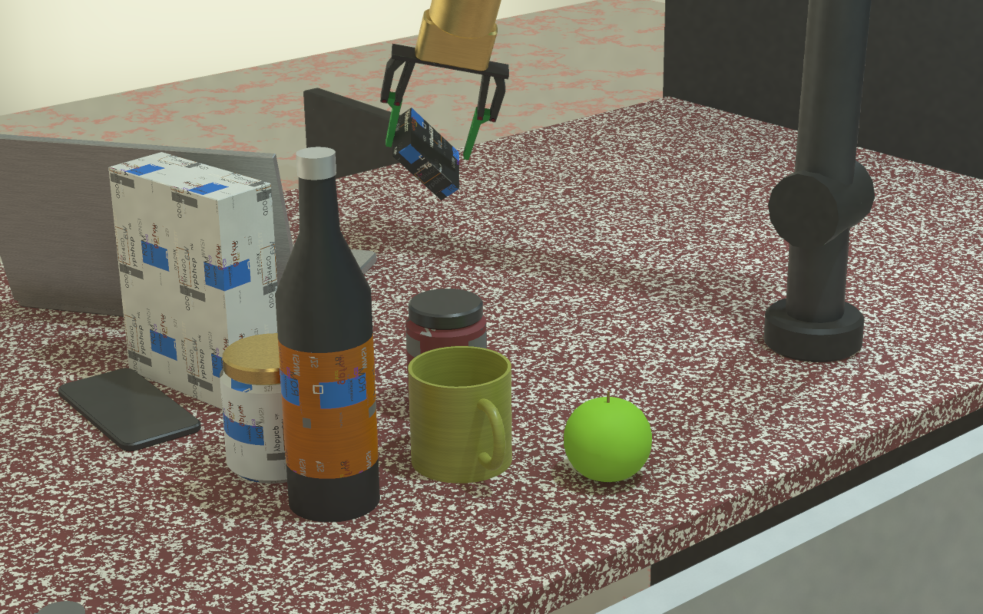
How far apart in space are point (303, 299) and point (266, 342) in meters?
0.15

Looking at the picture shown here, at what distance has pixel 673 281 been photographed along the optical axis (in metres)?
1.86

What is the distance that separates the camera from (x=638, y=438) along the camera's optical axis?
1.40 metres

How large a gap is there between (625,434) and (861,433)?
249 millimetres

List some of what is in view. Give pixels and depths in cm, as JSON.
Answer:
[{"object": "bottle", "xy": [326, 359], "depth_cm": 131.7}]

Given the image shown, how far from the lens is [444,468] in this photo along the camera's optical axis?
56.21 inches

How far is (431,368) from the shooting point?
147.4cm

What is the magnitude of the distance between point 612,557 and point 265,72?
5.28 metres

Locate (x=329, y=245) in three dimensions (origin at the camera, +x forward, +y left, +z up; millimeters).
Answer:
(1304, 125, 48)

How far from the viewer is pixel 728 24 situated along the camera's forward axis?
2.46m

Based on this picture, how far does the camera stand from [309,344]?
131.3cm

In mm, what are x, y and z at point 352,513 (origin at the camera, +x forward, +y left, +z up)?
(1372, 113, -168)

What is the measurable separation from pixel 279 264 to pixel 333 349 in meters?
0.39

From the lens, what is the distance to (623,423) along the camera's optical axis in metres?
1.40

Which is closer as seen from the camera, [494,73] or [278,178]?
[278,178]

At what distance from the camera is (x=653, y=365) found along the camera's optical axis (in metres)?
1.65

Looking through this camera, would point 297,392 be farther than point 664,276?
No

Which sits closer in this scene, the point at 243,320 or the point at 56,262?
the point at 243,320
